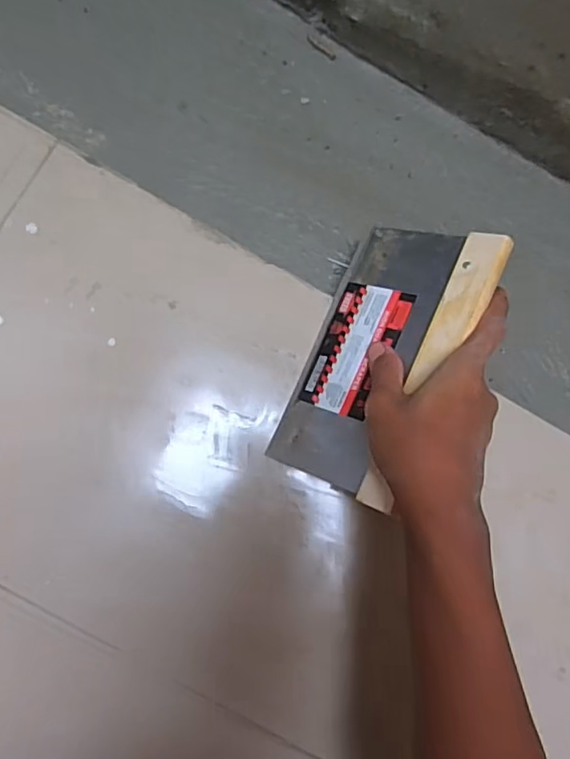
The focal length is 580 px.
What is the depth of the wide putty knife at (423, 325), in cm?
41.3
